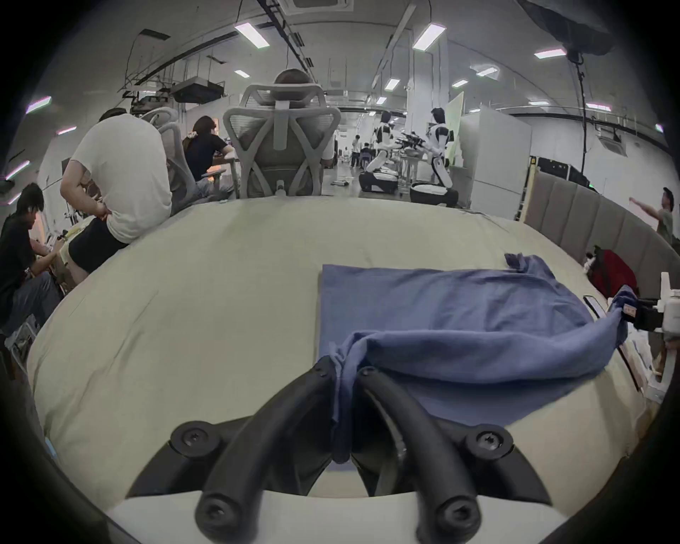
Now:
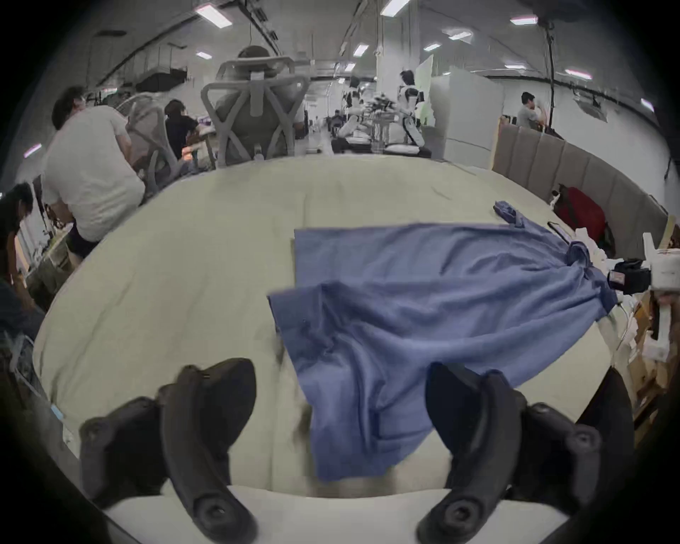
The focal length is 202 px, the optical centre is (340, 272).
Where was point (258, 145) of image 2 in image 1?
[280, 180]
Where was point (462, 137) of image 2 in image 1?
[490, 180]
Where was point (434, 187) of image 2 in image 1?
[474, 258]
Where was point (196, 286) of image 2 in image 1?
[184, 397]
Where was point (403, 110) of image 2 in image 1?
[433, 150]
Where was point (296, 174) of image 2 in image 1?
[319, 226]
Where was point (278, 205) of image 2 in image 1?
[292, 279]
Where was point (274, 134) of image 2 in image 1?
[299, 169]
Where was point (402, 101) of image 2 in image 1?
[432, 140]
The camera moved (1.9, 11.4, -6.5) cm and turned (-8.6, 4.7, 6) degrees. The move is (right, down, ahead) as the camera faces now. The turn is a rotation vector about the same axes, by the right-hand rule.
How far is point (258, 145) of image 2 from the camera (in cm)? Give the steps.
Same point in image 1: (280, 180)
Lens distortion: too large to triangulate
Depth ~ 86.1 cm
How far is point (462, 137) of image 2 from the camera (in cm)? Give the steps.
Same point in image 1: (490, 180)
Lens distortion: too large to triangulate
Depth ~ 226.0 cm
